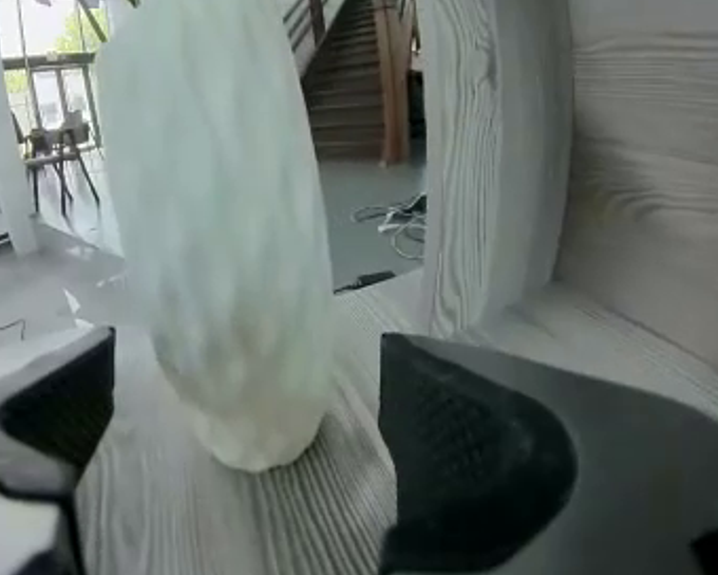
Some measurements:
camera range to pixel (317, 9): 3.10m
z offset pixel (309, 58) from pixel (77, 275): 1.78m
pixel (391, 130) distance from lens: 2.17m
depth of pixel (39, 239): 1.64m
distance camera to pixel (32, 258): 1.54m
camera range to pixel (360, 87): 2.79m
